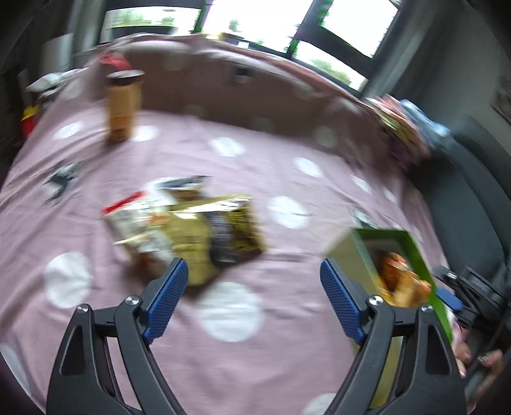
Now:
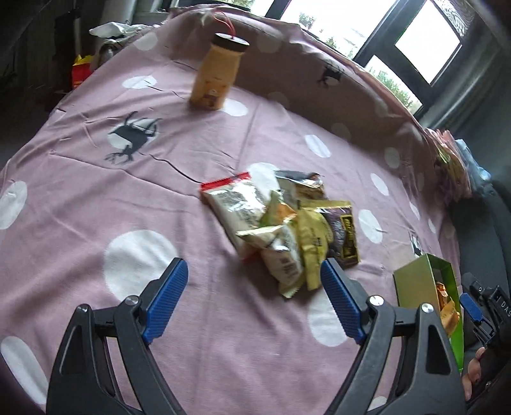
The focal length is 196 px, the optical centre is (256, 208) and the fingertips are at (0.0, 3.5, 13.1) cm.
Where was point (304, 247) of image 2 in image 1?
[174, 246]
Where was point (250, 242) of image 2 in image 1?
[130, 249]
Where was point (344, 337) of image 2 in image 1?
[250, 332]
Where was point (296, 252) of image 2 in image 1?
[171, 251]
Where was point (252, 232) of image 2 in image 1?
[127, 241]
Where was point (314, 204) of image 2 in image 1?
[186, 205]
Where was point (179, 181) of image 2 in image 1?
[91, 210]
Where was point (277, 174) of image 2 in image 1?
[161, 186]
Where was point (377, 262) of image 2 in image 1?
[296, 248]
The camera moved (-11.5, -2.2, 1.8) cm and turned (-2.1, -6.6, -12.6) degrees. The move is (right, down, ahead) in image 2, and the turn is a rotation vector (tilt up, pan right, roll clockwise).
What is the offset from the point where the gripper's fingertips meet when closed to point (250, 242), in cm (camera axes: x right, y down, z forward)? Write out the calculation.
In image 1: (130, 249)
Lens distortion: too large to triangulate
Depth by eye: about 17.0 cm
Right of the camera = (x - centre x) * depth / focal length = (250 - 256) * 17.0 / 196 = -0.5 cm
Down from the camera = (y - centre y) * depth / focal length = (242 - 208) * 17.0 / 196 = 2.9 cm
From the fingertips = (right, down, depth) - fingertips = (-0.5, 2.9, 17.0) - (0.0, 3.5, 13.1) = (-0.5, -0.6, 3.9) cm
If I closed now, would that point be between the fingertips? no
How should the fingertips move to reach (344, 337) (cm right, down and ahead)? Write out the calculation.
In image 1: (250, 332)
Lens distortion: too large to triangulate
Depth by eye: about 17.0 cm
Right of the camera: about 10.0 cm
Down from the camera: about 14.6 cm
From the fingertips = (right, down, depth) - fingertips = (10.0, 14.6, 17.0) - (0.0, 3.5, 13.1) = (10.0, 11.1, 3.9) cm
If I closed now, would that point be between the fingertips? no
